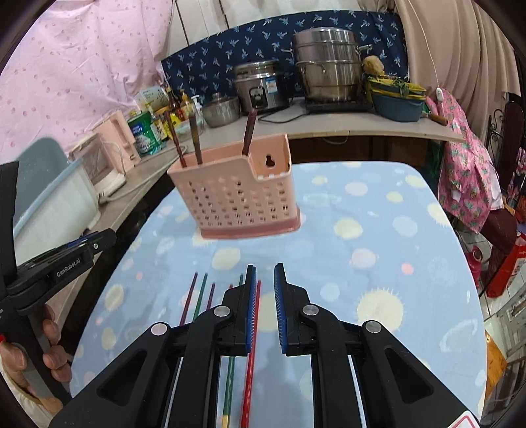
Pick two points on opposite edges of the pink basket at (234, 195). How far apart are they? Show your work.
Physical size ≈ 15.8 cm
Edges: (226, 145), (240, 237)
Size in pixels = √((240 − 226)² + (237 − 145)²) = 93 px
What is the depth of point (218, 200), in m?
0.308
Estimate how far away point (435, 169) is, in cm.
64.1
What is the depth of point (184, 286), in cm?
30.1
